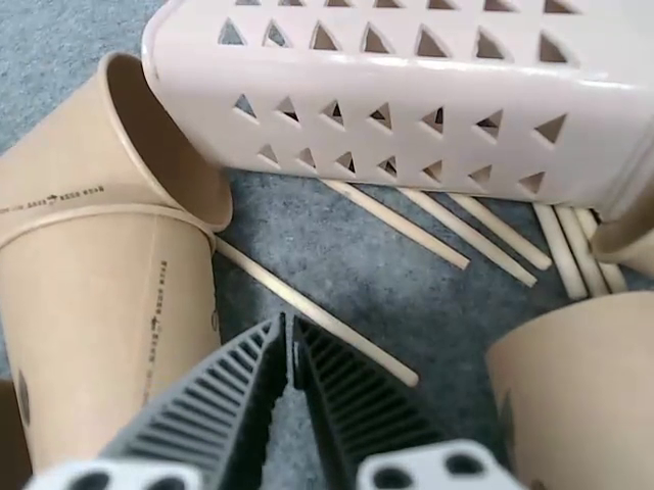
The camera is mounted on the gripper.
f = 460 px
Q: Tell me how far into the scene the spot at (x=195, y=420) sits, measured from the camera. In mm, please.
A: Around 88 mm.
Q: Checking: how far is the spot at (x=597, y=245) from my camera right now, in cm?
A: It's roughly 16.2 cm from the lens.
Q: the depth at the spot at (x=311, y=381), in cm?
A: I'd estimate 10.7 cm.
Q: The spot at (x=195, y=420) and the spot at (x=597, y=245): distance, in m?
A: Around 0.145 m, point to point.
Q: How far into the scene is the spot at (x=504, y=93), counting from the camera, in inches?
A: Its depth is about 5.1 in.
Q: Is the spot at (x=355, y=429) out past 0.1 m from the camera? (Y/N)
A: N
